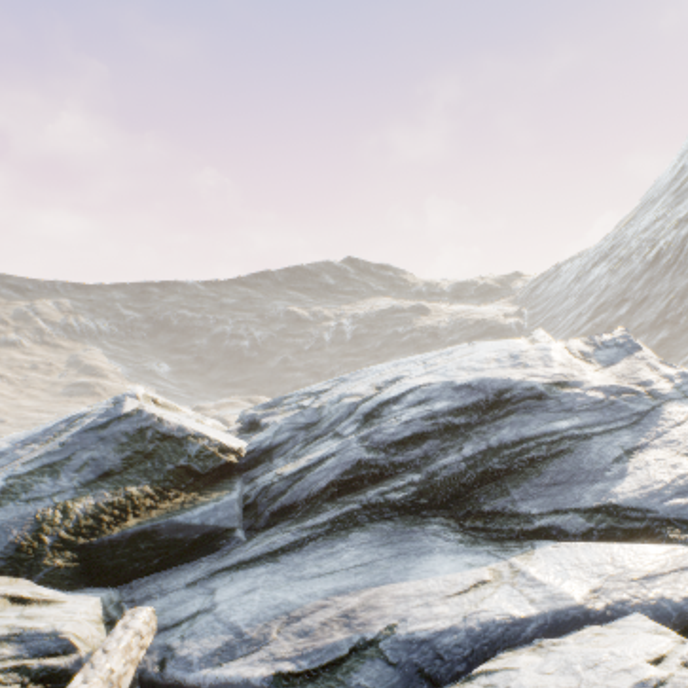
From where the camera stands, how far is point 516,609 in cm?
852

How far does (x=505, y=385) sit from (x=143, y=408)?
30.1 ft

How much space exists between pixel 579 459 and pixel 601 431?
46.5 inches

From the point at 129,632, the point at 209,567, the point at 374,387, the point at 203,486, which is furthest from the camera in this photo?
the point at 374,387

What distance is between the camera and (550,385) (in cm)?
1535

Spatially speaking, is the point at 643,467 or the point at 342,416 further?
the point at 342,416

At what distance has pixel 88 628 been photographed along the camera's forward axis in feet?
34.4

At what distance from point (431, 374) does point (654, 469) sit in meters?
7.49

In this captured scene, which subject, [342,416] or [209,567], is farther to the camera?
[342,416]

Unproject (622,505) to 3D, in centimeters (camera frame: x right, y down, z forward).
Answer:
(548, 319, 1093)

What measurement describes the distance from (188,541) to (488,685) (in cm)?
873

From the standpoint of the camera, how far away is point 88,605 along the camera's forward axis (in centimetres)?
1140

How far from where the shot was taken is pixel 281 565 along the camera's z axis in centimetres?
1237

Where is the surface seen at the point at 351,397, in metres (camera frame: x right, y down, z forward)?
(0.29, 1.71, 18.20)

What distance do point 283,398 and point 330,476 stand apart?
9094 millimetres

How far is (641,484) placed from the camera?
11459mm

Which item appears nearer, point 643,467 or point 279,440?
point 643,467

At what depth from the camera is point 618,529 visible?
10.6 meters

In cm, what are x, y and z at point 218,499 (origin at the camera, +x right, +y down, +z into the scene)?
(-292, 383, 1475)

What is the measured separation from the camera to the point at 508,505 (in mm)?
12340

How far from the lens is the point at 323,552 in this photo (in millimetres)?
12378

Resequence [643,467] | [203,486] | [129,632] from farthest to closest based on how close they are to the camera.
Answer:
1. [203,486]
2. [643,467]
3. [129,632]

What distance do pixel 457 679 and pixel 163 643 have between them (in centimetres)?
548
